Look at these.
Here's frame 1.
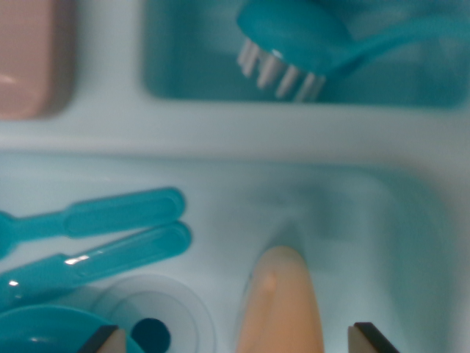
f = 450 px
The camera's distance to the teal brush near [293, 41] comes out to 13.0 centimeters.
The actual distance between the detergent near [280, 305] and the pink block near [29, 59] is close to 9.5 centimeters.
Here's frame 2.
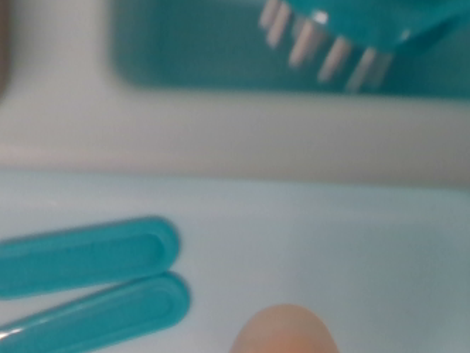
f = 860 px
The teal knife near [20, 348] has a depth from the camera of 23.4 centimeters.
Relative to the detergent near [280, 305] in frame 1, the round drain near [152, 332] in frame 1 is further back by 6.4 centimeters.
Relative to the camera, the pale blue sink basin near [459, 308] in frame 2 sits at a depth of 22.3 centimeters.
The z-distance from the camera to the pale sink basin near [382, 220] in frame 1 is 18.4 centimeters.
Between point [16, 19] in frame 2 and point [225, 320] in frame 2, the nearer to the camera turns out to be point [16, 19] in frame 2.
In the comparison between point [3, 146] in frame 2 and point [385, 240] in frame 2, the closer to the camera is point [3, 146] in frame 2.
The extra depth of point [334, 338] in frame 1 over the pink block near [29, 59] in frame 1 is 8.5 centimeters.
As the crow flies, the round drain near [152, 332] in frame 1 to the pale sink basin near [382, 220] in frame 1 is 11.0 centimeters.
